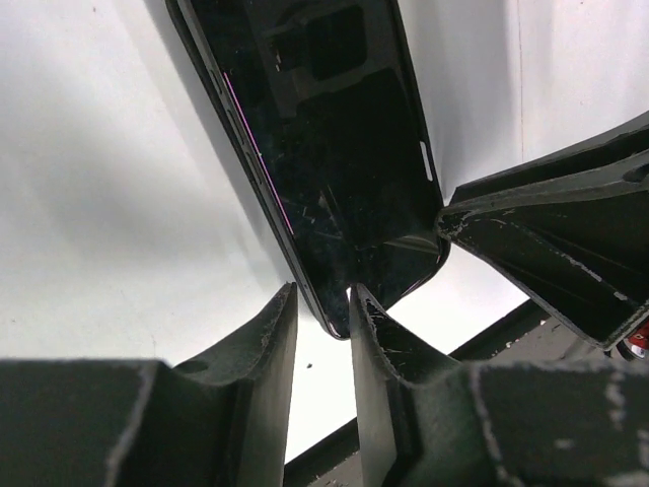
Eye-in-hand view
whats the distance gripper tips -> the phone at (309, 81)
(Unit: cm) Round it. Just the number.

7

